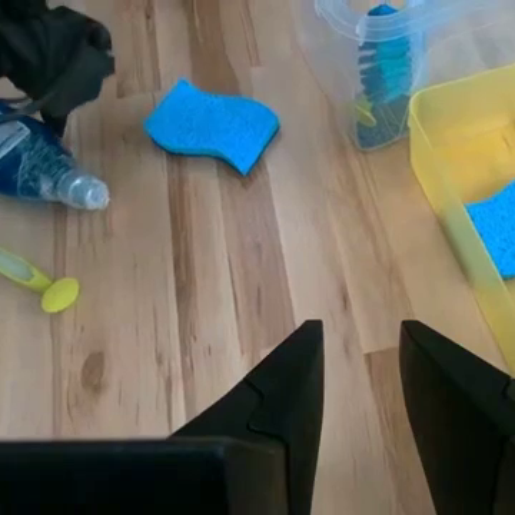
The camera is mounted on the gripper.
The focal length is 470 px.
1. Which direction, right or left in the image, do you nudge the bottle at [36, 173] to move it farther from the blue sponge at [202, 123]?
left
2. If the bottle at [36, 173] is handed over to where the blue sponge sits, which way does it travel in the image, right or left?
right
